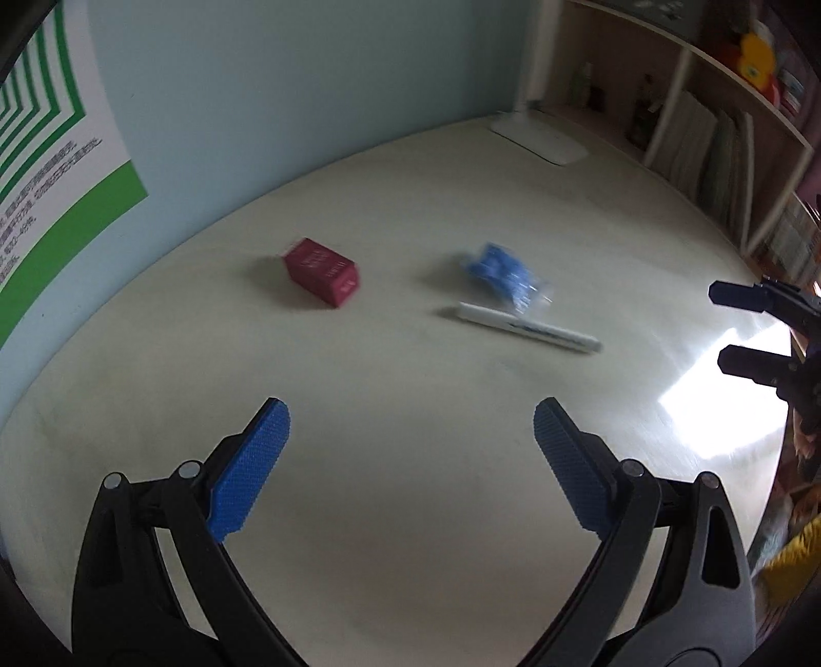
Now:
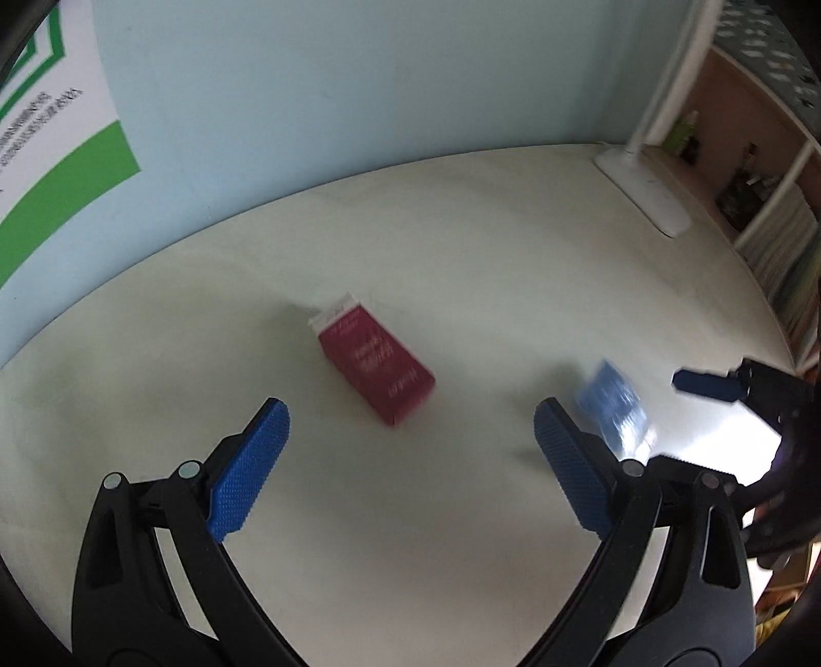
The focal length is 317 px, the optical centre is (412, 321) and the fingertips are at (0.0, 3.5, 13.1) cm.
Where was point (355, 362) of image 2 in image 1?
[304, 265]
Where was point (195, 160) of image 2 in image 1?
[185, 185]
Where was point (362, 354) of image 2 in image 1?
[309, 261]
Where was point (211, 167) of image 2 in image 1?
[197, 188]
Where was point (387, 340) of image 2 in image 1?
[325, 251]
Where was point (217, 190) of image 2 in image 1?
[204, 204]
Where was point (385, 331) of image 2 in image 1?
[323, 246]
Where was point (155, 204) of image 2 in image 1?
[158, 221]
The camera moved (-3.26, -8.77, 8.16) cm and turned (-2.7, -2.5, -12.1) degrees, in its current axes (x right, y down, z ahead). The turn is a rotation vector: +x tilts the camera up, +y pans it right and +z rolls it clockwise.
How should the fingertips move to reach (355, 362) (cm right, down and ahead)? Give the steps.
In image 1: (304, 265)
Lens distortion: small
With the camera's turn undone = (304, 265) rotated by (2.7, 2.5, 12.1) degrees = (334, 230)
Parallax in y = 230 - 362 = -132 px
Pixels from centre = 230 - 321 = -91 px
Depth = (focal length * move down - pixels from centre * move ahead) / parallax = (317 * (-8.77) - (-91) * 8.16) / (-132) = (-2780.09 - (-742.56)) / (-132) = -2037.53 / (-132) = 15.4 cm
Right of the camera = (x - centre x) * depth / focal length = (355 - 412) * 15.4 / 317 = -2.8 cm
Down from the camera = (y - centre y) * depth / focal length = (362 - 321) * 15.4 / 317 = 2.0 cm
From the fingertips = (right, down, depth) - fingertips = (-2.8, 2.0, 15.4) - (0.0, 3.5, 13.1) = (-2.8, -1.5, 2.3) cm
Between the fingers? no
